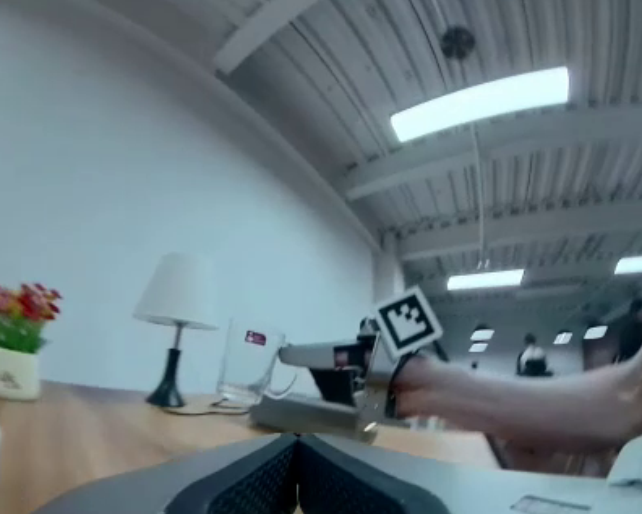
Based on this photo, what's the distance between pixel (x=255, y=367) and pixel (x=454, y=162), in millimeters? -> 2457
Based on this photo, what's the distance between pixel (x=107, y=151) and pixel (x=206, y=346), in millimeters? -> 1111
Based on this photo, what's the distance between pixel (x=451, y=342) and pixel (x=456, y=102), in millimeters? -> 3891
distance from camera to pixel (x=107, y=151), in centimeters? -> 90.0
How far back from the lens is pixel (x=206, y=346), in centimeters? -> 113.1
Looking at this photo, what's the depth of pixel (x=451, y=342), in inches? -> 158.8
